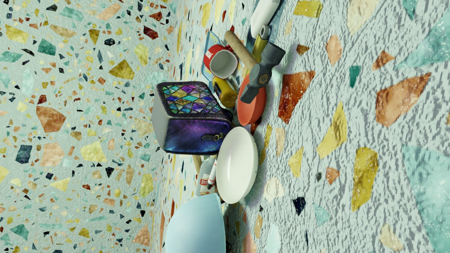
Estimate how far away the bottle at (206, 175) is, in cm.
96.7
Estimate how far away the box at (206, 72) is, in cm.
113.9
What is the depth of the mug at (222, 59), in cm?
97.2
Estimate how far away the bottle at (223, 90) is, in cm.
96.9
